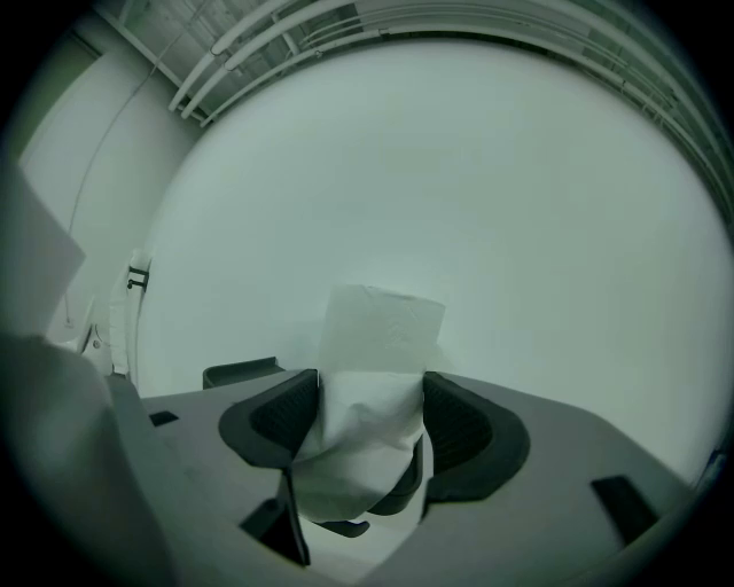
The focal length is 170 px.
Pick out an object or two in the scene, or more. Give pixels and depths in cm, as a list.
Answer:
- holder (241, 373): 13.0 cm
- soft roll (377, 368): 8.9 cm

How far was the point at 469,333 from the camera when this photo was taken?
0.148 metres

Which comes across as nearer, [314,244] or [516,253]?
[516,253]

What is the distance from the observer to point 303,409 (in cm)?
7.2

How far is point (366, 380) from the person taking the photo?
84mm

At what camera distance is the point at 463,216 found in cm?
17.1

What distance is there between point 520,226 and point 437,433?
0.216 metres

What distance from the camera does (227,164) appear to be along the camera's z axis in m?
0.391

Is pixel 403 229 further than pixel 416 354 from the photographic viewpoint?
Yes

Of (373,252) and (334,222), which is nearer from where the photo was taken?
(373,252)

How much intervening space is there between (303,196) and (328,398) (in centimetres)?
26.8

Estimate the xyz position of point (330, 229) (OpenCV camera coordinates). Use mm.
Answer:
(-45, -77, 212)

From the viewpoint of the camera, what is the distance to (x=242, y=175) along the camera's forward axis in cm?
32.7

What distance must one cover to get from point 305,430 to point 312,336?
120 millimetres

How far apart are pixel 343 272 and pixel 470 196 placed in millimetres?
177

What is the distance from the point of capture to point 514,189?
0.522 feet

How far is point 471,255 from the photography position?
161 mm

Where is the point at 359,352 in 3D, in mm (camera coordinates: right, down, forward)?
(-4, 34, 91)
